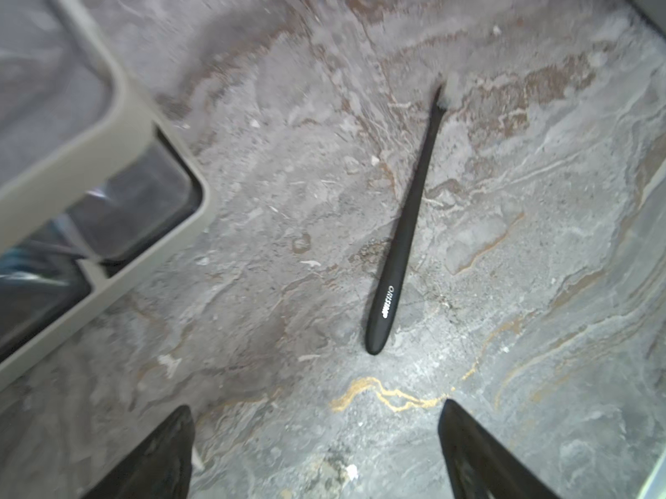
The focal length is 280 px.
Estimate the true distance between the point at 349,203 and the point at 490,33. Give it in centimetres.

17.7

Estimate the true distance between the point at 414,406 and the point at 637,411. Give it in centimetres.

14.8

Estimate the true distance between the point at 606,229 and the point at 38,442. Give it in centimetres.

38.7

